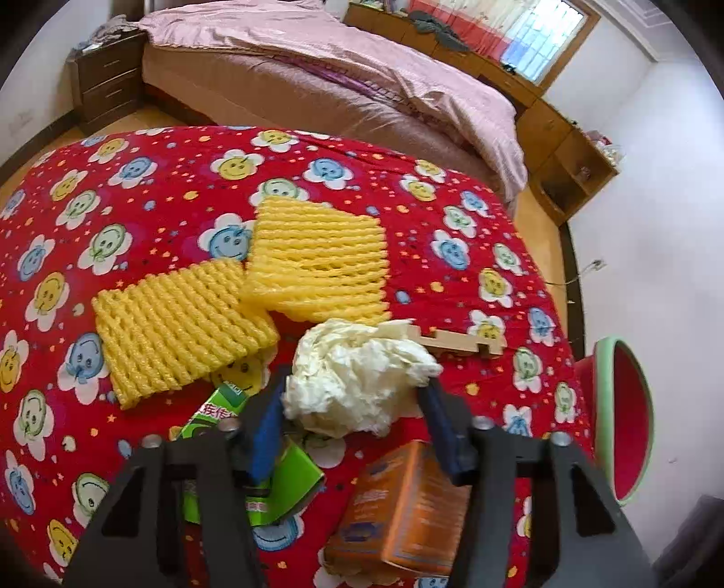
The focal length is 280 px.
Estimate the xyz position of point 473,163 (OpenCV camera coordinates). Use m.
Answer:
(0.297, -0.352, 0.614)

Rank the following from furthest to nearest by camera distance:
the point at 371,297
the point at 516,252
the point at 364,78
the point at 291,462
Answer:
the point at 364,78 → the point at 516,252 → the point at 371,297 → the point at 291,462

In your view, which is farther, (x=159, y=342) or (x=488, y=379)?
(x=488, y=379)

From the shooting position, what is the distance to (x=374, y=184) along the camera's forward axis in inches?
8.67

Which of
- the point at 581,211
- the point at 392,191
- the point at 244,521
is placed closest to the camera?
the point at 244,521

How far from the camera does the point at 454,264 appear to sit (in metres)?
0.20

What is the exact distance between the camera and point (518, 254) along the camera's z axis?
0.25 m

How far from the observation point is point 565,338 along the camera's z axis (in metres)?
0.21

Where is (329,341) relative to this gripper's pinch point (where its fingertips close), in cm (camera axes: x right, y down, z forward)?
(-1.1, -1.9, -2.9)

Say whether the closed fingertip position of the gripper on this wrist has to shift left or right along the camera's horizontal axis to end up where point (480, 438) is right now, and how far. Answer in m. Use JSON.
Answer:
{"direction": "right", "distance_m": 0.036}

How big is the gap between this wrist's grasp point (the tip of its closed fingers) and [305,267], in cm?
5.6

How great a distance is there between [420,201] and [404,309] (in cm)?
11.7

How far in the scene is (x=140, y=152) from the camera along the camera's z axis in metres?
0.15

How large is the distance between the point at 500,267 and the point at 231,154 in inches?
9.64

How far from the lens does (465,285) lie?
197mm

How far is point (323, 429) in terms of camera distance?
0.10 meters

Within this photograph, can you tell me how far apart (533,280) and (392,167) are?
17.8 cm

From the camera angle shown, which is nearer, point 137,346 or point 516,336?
point 137,346

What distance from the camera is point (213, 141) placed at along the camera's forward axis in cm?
18.1

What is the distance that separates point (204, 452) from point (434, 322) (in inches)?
5.66

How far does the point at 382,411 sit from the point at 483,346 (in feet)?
0.31

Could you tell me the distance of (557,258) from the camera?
5.239ft

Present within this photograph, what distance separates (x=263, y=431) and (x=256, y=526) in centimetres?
5.6

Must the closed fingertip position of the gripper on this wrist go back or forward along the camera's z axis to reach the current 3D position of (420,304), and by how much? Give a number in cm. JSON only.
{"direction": "forward", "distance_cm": 4.2}

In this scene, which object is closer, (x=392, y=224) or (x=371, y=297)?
(x=371, y=297)

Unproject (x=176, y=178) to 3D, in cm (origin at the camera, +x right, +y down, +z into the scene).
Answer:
(-13.0, -8.6, 15.3)

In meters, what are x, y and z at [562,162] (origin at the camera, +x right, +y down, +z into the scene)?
(1.824, -1.232, 1.772)
